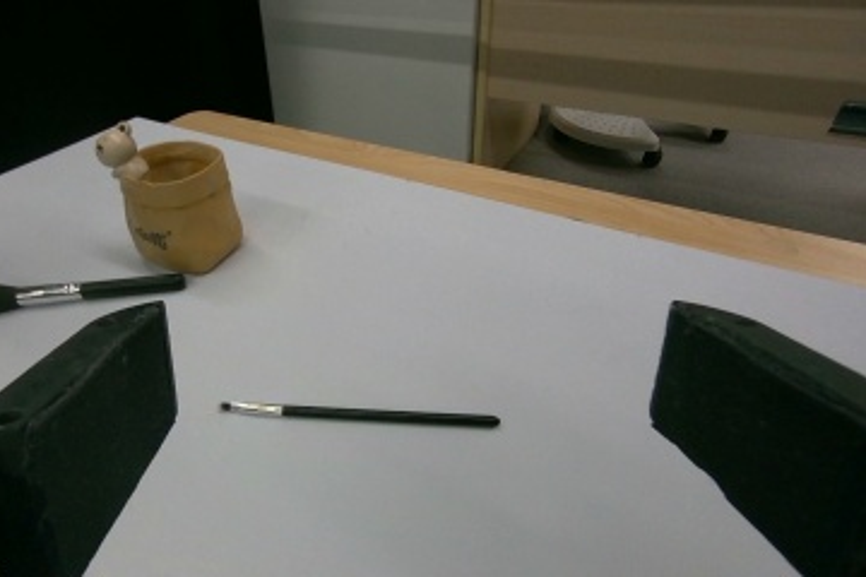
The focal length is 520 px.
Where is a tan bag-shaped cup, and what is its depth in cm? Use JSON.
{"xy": [179, 200], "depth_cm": 35.3}
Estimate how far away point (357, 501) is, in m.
0.24
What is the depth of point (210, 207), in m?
0.37
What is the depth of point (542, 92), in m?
1.41
